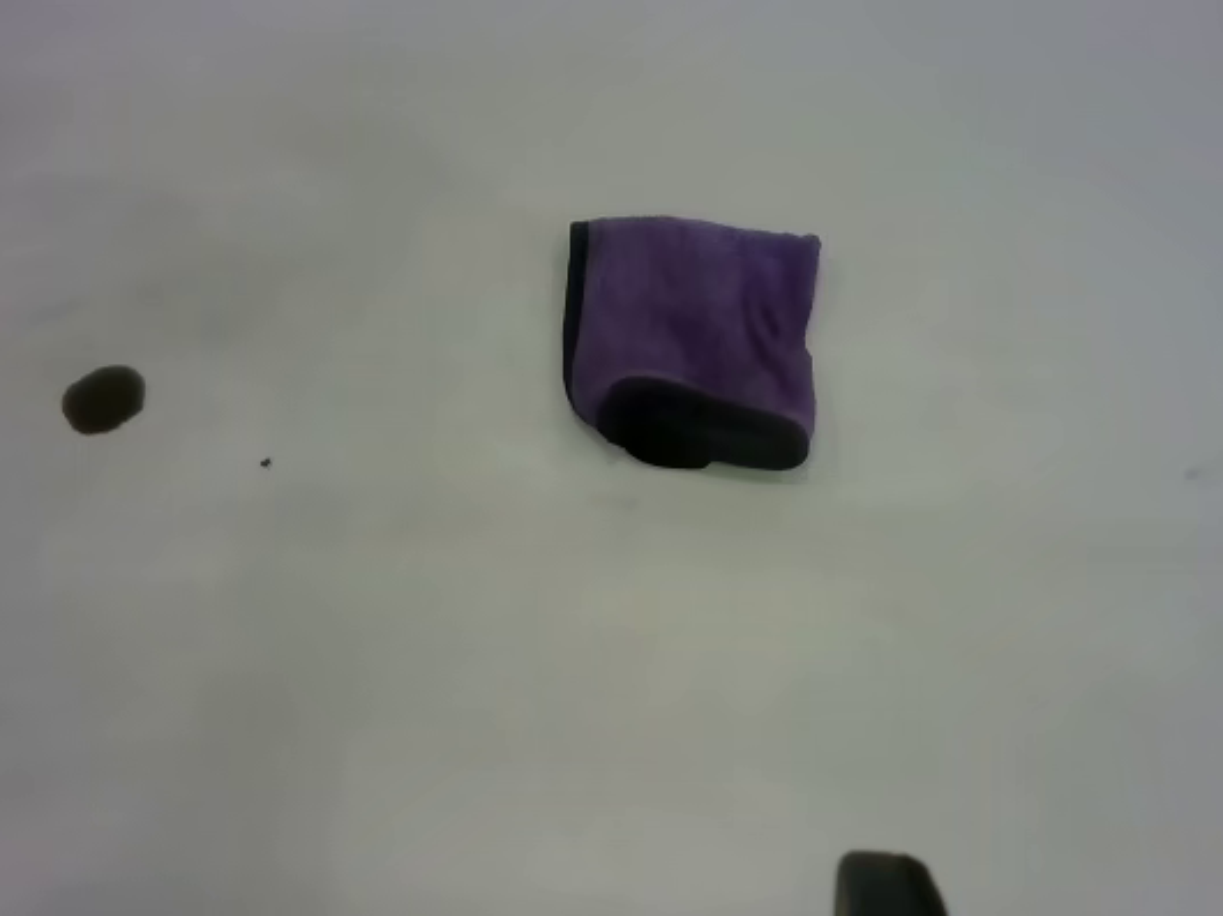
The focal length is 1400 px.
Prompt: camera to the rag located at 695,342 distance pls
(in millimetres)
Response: 585 mm

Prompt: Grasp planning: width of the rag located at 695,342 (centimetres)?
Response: 10.0 cm

